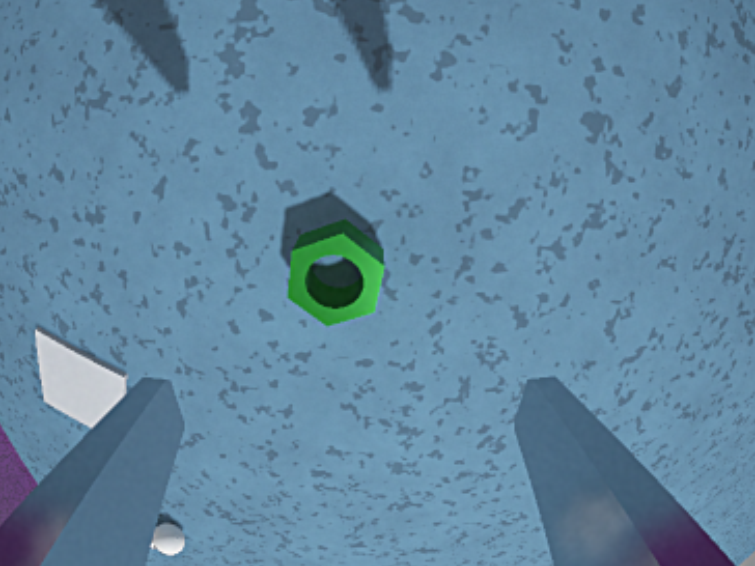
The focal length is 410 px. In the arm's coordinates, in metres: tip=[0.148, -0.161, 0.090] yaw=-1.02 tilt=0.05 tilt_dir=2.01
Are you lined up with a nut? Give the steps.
Nut: at (326, 295)
Going straight down, the gripper lands at: (360, 249)
Offset right in the image: about -0.015 m
Offset up in the image: about -0.027 m
Image right, in the arm's axes = (cos(yaw), sin(yaw)) = (cos(-1.02), sin(-1.02)) = (0.523, -0.852)
Image up, in the arm's axes = (-sin(yaw), cos(yaw)) = (0.852, 0.523)
Move = offset right * image right + offset up * image up = -0.015 * (0.523, -0.852) + (-0.027) * (0.852, 0.523) = (-0.031, -0.001) m
New position = tip + move = (0.148, -0.161) + (-0.031, -0.001) = (0.117, -0.162) m
Length of the move = sqrt((-0.031)^2 + (-0.001)^2) = 0.031 m
Lined up (within 0.02 m)? 0.031 >= 0.02, so no
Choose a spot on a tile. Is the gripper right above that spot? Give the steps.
Tile: at (77, 380)
Going straight down, the gripper lands at: (360, 249)
Offset right in the image: about -0.194 m
Offset up in the image: about -0.106 m
Image right, in the arm's axes = (cos(yaw), sin(yaw)) = (cos(-1.02), sin(-1.02)) = (0.523, -0.852)
Image up, in the arm's axes = (-sin(yaw), cos(yaw)) = (0.852, 0.523)
Move = offset right * image right + offset up * image up = -0.194 * (0.523, -0.852) + (-0.106) * (0.852, 0.523) = (-0.192, 0.110) m
New position = tip + move = (0.148, -0.161) + (-0.192, 0.110) = (-0.044, -0.051) m
Length of the move = sqrt((-0.192)^2 + 0.110^2) = 0.221 m
Lined up (within 0.02 m)? 0.221 >= 0.02, so no
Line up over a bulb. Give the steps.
Bulb: at (169, 540)
Going straight down, the gripper lands at: (360, 249)
Offset right in the image: about -0.168 m
Offset up in the image: about -0.282 m
Image right, in the arm's axes = (cos(yaw), sin(yaw)) = (cos(-1.02), sin(-1.02)) = (0.523, -0.852)
Image up, in the arm's axes = (-sin(yaw), cos(yaw)) = (0.852, 0.523)
Move = offset right * image right + offset up * image up = -0.168 * (0.523, -0.852) + (-0.282) * (0.852, 0.523) = (-0.328, -0.004) m
New position = tip + move = (0.148, -0.161) + (-0.328, -0.004) = (-0.180, -0.165) m
Length of the move = sqrt((-0.328)^2 + (-0.004)^2) = 0.328 m
Lined up before moving (within 0.02 m)? 0.328 >= 0.02, so no
